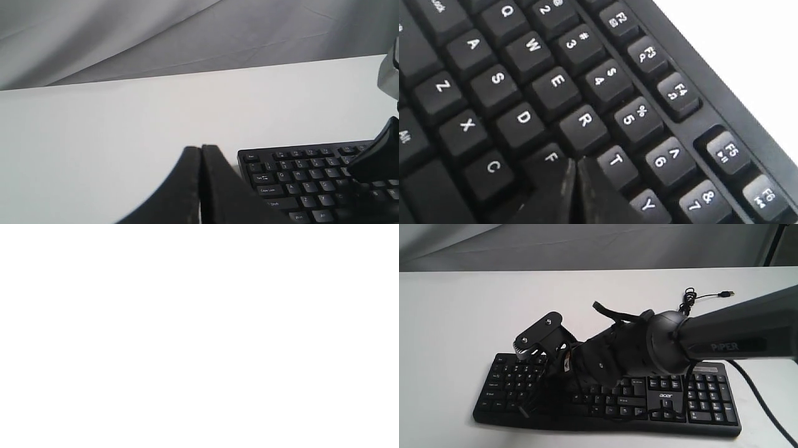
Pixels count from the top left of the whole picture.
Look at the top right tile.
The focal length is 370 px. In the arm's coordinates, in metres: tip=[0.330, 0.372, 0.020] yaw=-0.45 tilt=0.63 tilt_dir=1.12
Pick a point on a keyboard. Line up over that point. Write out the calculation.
Keyboard: pixel (519, 63)
Where the gripper would land: (574, 204)
Gap right in the picture ≈ -0.023 m
Gap up in the picture ≈ 0.054 m
Picture right, in the arm's axes = (cos(yaw), sin(yaw)) = (cos(-0.45), sin(-0.45)) = (0.900, -0.435)
Picture up, in the arm's axes = (-sin(yaw), cos(yaw)) = (0.435, 0.900)
Move = gap right × picture right + gap up × picture up = -0.023 × (0.900, -0.435) + 0.054 × (0.435, 0.900) = (0.003, 0.059) m
New position = tip + move = (0.330, 0.372) + (0.003, 0.059) = (0.333, 0.431) m
Length of the move = √(0.003² + 0.059²) = 0.059 m
Lined up already (within 0.02 m)? 0.059 ≥ 0.02, so no
